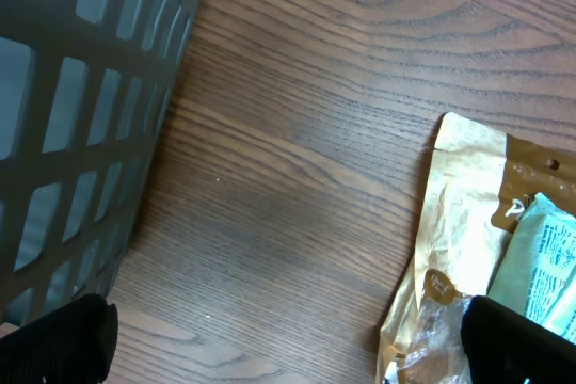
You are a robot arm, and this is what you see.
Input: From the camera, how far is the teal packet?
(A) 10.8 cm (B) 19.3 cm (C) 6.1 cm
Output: (B)
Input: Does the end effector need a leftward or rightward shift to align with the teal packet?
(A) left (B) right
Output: (B)
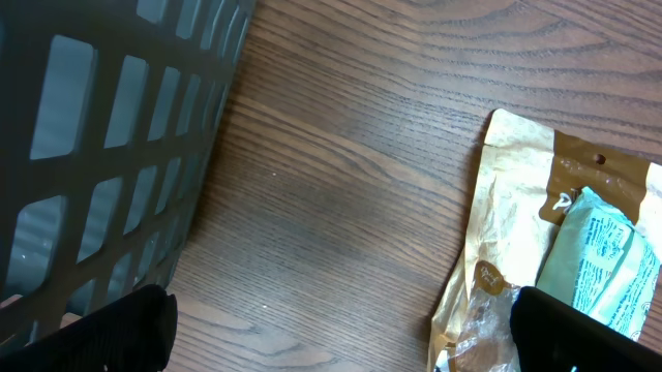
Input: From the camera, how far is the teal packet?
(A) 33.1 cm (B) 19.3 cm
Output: (B)
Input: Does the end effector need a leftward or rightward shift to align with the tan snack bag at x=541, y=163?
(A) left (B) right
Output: (B)
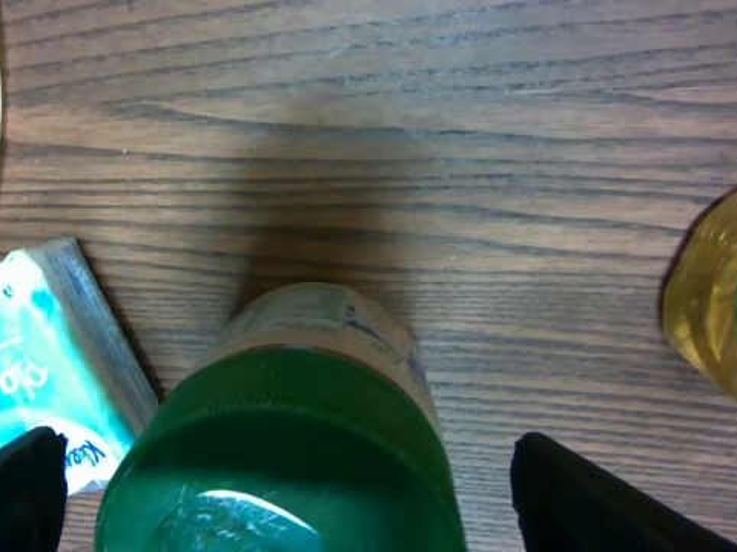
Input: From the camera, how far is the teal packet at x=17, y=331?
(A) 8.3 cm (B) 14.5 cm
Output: (B)
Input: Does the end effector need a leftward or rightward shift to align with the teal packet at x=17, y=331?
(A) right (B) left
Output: (B)
